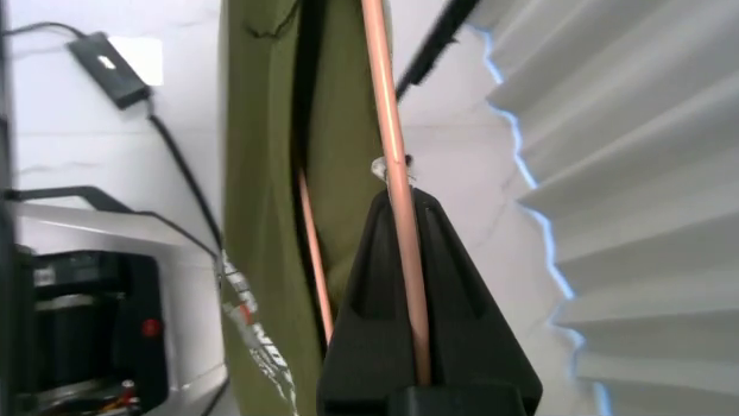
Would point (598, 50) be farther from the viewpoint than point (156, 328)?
Yes.
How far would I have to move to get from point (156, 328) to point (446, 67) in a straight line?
~128.6 cm.
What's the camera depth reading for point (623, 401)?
~112.1 cm.
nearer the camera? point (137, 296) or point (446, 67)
Point (137, 296).
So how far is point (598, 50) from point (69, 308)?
~143.2 cm.
